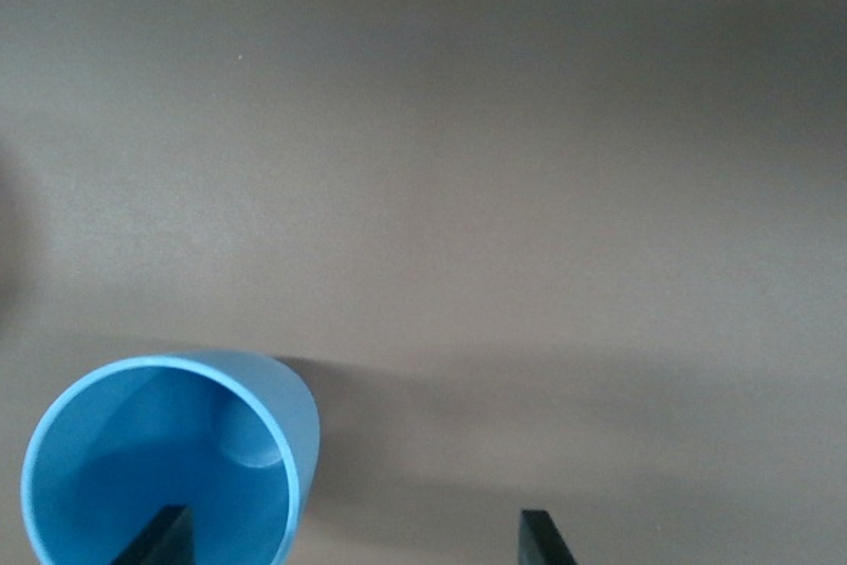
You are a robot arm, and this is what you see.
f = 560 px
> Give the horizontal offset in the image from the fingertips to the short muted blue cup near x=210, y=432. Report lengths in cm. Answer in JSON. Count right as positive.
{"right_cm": -7.5}
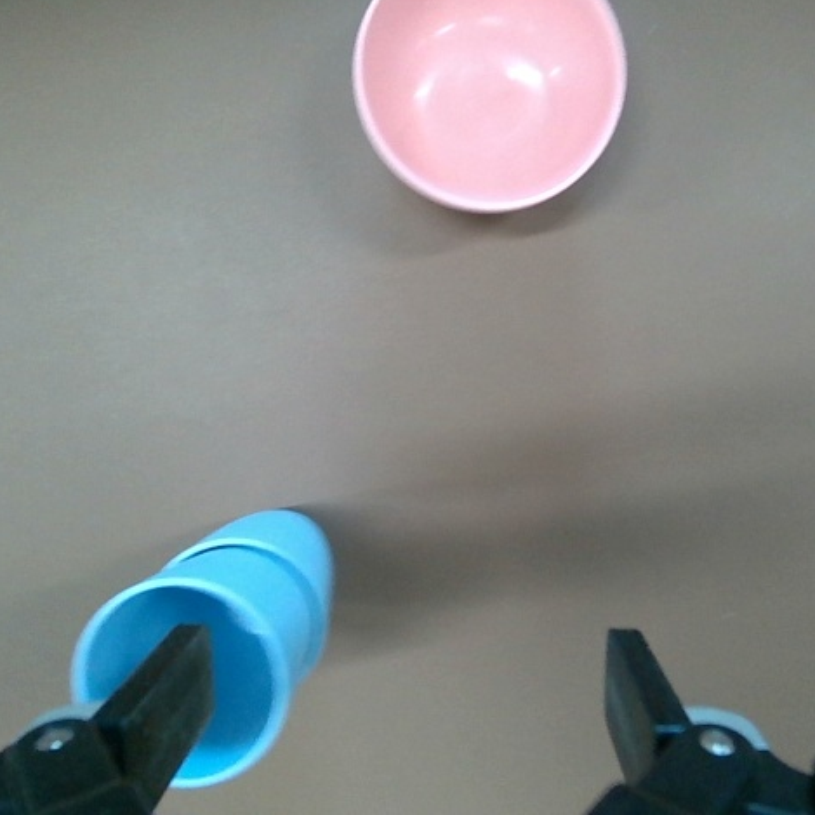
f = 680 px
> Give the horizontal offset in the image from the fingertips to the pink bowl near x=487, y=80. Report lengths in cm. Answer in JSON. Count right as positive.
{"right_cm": 2.8}
